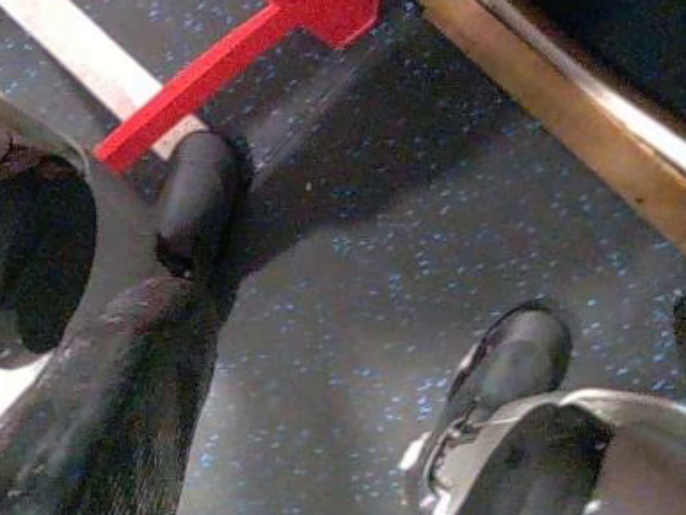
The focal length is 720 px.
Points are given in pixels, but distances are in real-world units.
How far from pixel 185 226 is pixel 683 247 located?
439 mm

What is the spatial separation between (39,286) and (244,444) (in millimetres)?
405

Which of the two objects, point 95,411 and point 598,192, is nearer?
point 95,411

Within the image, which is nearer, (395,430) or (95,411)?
(95,411)

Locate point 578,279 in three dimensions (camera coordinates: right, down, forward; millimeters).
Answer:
(194, 18, 596)

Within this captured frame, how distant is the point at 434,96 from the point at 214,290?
26.0cm

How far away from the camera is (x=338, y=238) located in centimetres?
62.7

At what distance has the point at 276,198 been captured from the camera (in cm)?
63.5

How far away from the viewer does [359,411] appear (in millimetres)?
634

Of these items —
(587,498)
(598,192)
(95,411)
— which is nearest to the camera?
(95,411)

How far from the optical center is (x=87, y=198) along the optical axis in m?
0.303

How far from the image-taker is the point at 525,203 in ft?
1.965

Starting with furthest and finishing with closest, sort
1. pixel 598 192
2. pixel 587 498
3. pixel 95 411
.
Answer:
1. pixel 598 192
2. pixel 587 498
3. pixel 95 411

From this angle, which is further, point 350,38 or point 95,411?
point 350,38

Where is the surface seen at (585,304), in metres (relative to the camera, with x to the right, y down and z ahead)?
(0.200, 0.038, 0.597)

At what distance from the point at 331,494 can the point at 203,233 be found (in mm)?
255

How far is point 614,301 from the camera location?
0.593 meters

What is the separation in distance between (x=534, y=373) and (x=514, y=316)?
0.167 ft

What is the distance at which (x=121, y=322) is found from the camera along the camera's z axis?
0.080 metres

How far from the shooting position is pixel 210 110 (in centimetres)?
64.1

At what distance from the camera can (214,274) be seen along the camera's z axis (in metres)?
0.635

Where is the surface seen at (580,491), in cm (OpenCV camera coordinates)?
(7.2, 7.0, 22.2)
